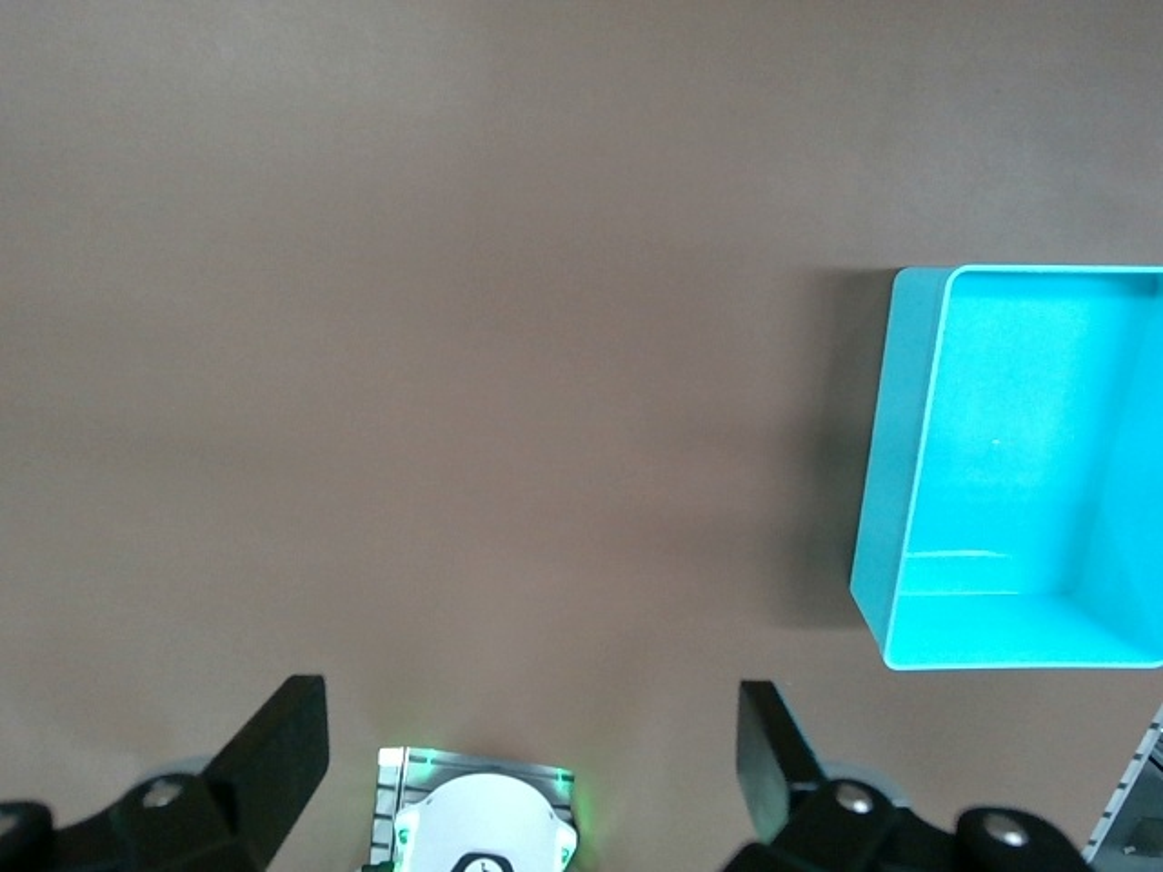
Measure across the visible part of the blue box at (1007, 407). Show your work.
Real span ≈ 32.6 cm
Edge pixels: (1007, 266), (1007, 665)
Span in the image = 665 - 266 = 399 px
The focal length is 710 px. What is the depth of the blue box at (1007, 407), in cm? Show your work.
Distance = focal length * real span / span in the image = 710 * 32.6 / 399 = 58.0 cm
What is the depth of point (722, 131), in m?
0.533
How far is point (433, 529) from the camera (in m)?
0.630
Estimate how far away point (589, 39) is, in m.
0.511
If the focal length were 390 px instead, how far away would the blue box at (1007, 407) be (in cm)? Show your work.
Distance = focal length * real span / span in the image = 390 * 32.6 / 399 = 31.9 cm
